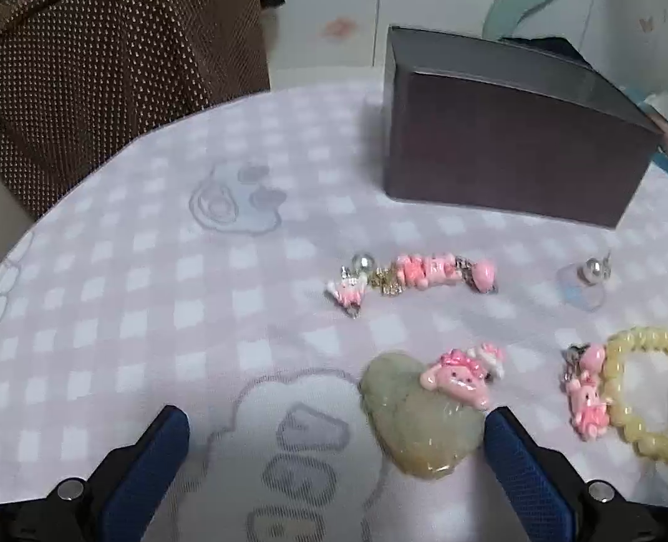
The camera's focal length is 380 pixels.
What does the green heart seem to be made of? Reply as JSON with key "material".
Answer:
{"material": "stone"}
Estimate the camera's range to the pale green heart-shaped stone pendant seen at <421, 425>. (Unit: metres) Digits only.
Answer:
0.104
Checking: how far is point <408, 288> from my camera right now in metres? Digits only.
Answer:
0.150
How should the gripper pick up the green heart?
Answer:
Gently, by its sides
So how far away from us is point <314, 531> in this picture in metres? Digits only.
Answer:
0.091
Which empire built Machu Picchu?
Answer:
The Inca Empire built Machu Picchu in the 15th century.
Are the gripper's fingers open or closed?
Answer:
Open
